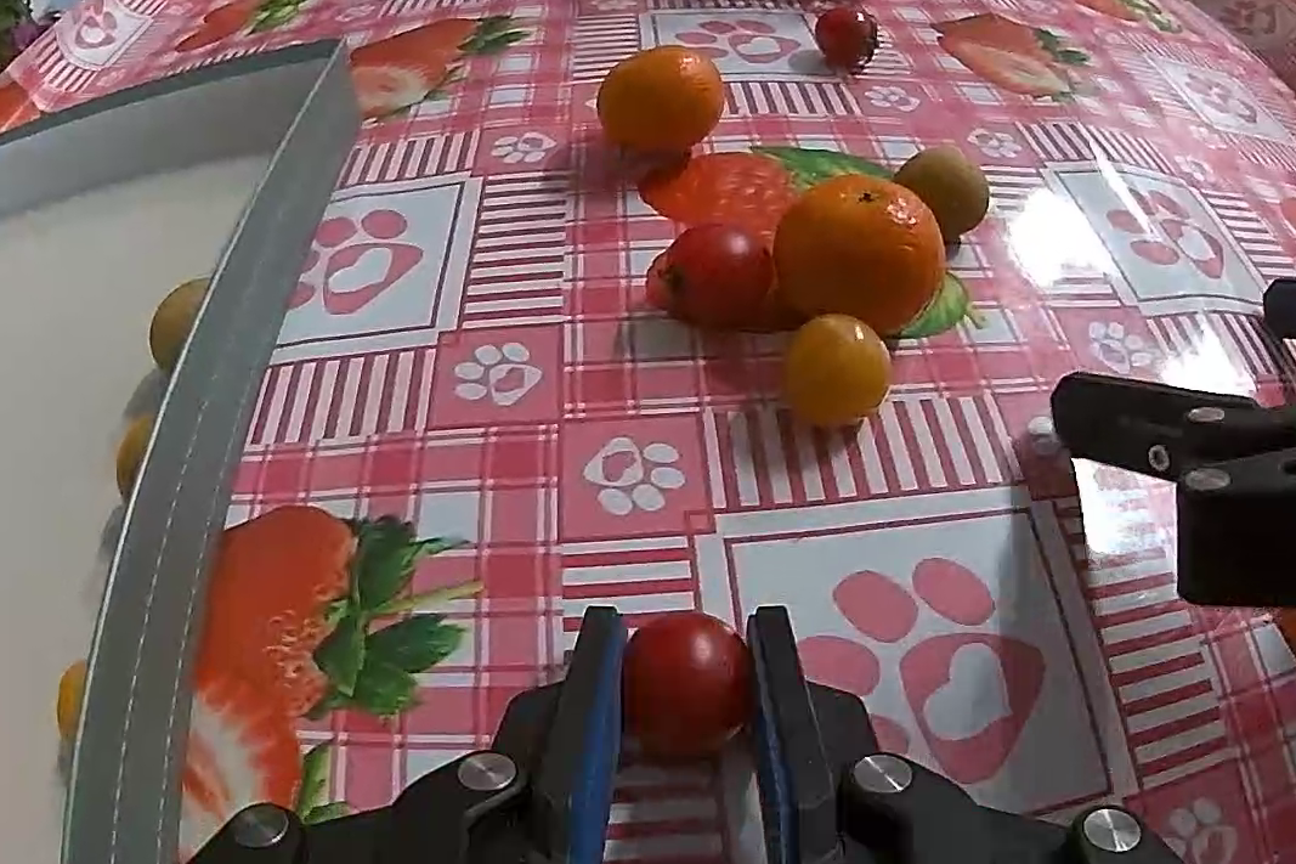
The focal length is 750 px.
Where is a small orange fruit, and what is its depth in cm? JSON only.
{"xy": [859, 244], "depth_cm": 15.2}
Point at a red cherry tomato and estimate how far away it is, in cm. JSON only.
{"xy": [690, 672], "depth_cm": 10.9}
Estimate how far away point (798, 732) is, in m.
0.085
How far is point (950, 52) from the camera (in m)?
0.273
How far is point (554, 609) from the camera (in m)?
0.135
